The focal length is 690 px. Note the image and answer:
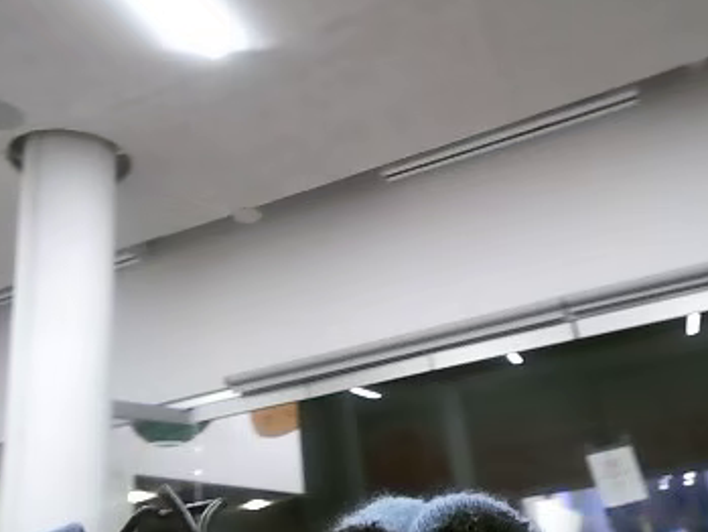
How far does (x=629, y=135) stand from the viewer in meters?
2.84

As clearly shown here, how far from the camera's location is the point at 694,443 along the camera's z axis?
2.75m

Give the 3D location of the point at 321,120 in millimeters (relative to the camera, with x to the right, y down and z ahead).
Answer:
(-121, -542, 2595)

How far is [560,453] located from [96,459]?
5.958 feet

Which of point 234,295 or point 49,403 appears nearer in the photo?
point 49,403

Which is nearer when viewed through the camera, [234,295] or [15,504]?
[15,504]

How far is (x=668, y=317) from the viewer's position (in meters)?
2.71

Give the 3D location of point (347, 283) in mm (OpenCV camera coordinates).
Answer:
(-27, 76, 3018)

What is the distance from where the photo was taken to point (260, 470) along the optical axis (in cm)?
310.4

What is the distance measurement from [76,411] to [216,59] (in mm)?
1227

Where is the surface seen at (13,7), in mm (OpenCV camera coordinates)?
(-978, -741, 2025)

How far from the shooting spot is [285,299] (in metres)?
3.08

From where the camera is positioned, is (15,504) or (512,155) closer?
(15,504)

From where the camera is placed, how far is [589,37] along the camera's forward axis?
2.39 m

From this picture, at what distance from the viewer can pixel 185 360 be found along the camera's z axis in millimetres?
3135

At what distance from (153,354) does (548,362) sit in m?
1.79

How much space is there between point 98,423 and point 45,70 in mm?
1154

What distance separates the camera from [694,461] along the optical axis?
107.53 inches

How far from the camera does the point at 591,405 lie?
2872 mm

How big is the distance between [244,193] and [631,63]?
5.217 ft

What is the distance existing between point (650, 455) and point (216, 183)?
6.863 ft
